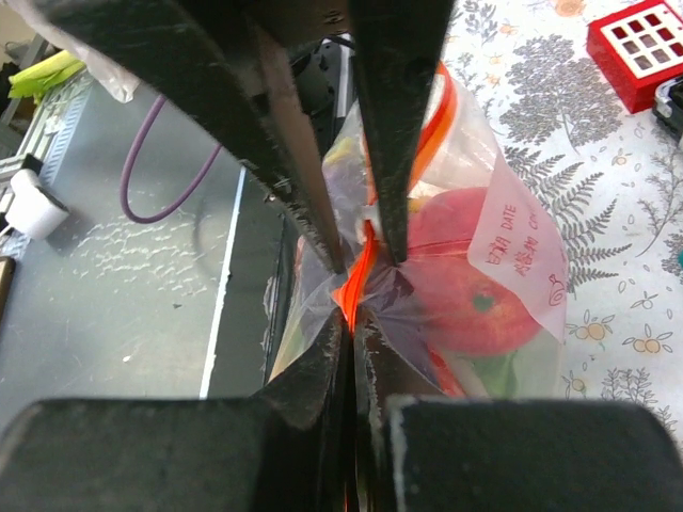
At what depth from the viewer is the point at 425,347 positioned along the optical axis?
0.521ft

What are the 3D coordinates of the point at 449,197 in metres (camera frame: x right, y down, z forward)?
(0.043, -0.023, 0.181)

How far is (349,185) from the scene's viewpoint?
17.8cm

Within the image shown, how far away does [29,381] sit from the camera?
522 mm

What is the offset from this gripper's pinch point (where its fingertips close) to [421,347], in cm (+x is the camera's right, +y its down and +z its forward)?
(2.4, 1.1, 0.8)

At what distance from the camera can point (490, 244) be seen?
174 mm

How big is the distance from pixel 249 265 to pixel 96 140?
40.1cm

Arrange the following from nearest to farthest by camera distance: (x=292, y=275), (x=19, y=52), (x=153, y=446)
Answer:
1. (x=153, y=446)
2. (x=292, y=275)
3. (x=19, y=52)

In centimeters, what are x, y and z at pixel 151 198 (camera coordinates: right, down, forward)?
(-24.2, -7.3, 59.4)

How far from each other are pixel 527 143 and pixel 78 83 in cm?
76.2

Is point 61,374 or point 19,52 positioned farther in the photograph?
point 19,52

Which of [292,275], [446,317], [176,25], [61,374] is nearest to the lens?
[176,25]

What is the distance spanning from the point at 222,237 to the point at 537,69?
37.6cm

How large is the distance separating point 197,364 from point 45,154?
513 millimetres

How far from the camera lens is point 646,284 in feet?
1.11

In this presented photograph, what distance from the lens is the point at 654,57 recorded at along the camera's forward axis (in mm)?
385

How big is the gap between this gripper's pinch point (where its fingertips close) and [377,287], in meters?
0.01

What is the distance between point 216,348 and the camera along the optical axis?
1.477ft

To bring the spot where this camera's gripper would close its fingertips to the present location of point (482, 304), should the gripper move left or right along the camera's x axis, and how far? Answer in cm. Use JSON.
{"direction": "right", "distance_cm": 4.9}

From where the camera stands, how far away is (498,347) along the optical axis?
169 mm

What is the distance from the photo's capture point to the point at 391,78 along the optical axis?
0.10m

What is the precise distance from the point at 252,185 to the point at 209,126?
0.43m

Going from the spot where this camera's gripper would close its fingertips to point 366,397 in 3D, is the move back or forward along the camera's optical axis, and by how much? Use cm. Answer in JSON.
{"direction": "back", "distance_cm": 6.9}

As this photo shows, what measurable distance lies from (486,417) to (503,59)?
0.53 meters

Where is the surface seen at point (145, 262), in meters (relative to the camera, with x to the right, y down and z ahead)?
(-0.226, 0.008, 0.540)

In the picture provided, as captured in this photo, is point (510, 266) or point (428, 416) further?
point (510, 266)

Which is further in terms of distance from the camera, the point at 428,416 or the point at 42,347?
the point at 42,347
